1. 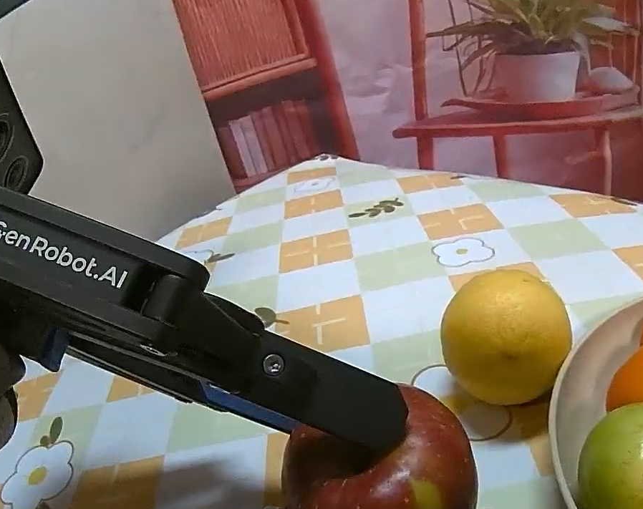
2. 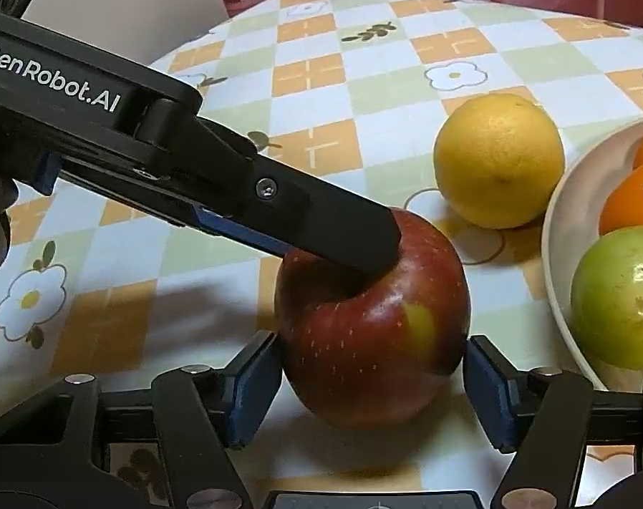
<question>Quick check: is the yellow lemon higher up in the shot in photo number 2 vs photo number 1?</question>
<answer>Yes</answer>
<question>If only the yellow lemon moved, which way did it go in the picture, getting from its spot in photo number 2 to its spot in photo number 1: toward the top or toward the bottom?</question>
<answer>Toward the bottom</answer>
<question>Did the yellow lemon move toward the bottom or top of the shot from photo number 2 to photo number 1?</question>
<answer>Bottom</answer>
